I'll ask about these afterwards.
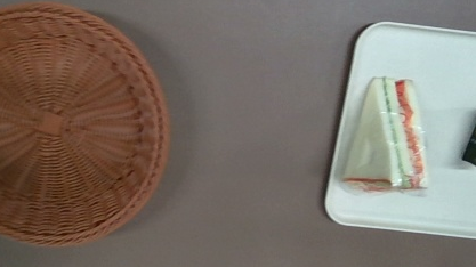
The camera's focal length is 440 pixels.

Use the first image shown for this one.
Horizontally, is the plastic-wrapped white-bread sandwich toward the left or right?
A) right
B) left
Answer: A
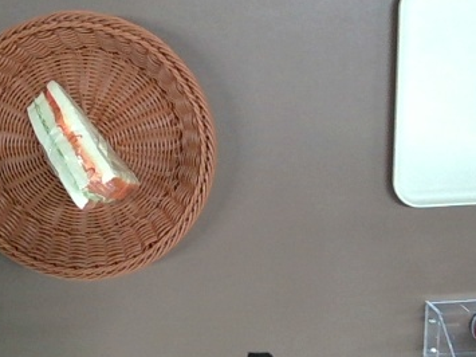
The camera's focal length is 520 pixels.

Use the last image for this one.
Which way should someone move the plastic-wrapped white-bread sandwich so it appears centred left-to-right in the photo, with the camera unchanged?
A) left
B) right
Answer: B
